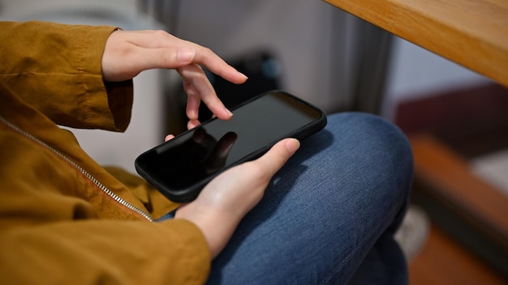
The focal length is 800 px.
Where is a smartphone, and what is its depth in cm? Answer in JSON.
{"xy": [227, 142], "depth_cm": 59.4}
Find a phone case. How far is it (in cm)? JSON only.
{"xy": [253, 155], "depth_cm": 57.0}
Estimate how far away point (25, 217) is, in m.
0.49
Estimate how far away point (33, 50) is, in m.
0.59
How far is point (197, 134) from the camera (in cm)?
60.6
